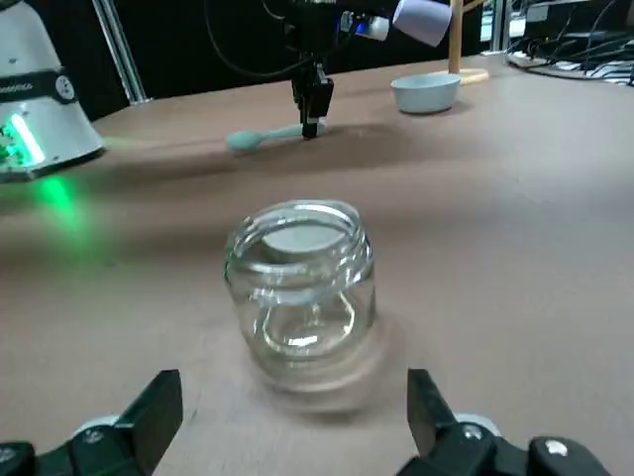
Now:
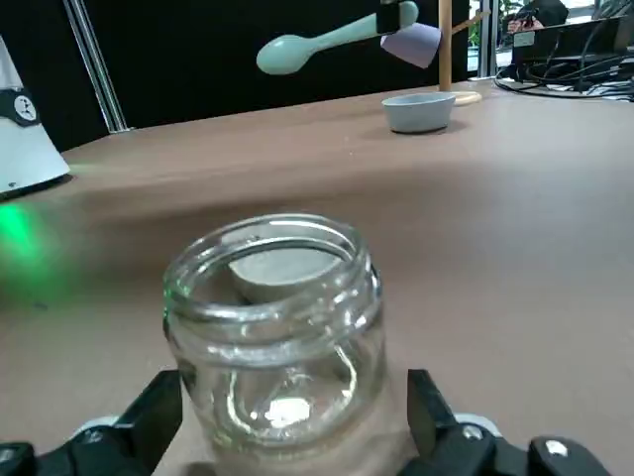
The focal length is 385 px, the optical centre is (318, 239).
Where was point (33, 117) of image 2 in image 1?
[71, 95]
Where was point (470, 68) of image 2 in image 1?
[483, 39]
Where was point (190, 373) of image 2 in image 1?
[241, 308]
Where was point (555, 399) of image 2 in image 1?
[494, 332]
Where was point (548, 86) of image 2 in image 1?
[556, 64]
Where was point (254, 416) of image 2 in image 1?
[284, 339]
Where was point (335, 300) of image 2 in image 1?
[340, 262]
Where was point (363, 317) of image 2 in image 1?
[359, 273]
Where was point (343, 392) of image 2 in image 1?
[345, 325]
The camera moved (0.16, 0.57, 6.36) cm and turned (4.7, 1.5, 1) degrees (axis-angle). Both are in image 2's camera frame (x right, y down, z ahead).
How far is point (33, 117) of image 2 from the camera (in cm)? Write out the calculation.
Same point in image 1: (71, 95)
Lens distortion: small
With the camera's turn undone = (71, 95) rotated by (-4.7, -1.5, -1) degrees = (61, 132)
Disparity in x = 61 - 33 = 28 px
Pixels from centre = 61 - 318 = -257 px
Depth = (focal length * move right - pixels from centre * move ahead) / disparity = (385 * 0.16 - (-257) * 6.36) / 28 = (61.6 - (-1634.52)) / 28 = 1696.12 / 28 = 60.6 cm
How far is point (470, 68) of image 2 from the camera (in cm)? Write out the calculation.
Same point in image 1: (483, 39)
Lens distortion: small
With the camera's turn undone = (483, 39) rotated by (-4.7, -1.5, -1) degrees = (462, 77)
Disparity in y = 77 - 68 = 9 px, too small to triangulate
Depth ≈ 115.3 cm
